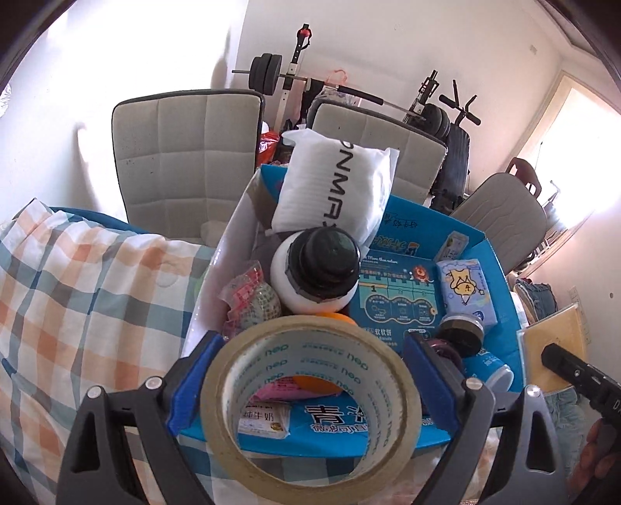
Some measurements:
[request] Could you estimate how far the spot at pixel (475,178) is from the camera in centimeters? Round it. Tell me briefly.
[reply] Looks like 203cm.
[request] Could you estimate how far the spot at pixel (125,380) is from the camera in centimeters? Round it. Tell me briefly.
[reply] Looks like 17cm.
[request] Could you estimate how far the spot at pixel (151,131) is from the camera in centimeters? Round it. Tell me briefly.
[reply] Looks like 41cm.
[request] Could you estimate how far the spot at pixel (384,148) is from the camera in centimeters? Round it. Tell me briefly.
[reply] Looks like 55cm.
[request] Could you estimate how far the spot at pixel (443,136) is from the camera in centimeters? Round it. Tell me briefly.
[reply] Looks like 143cm.
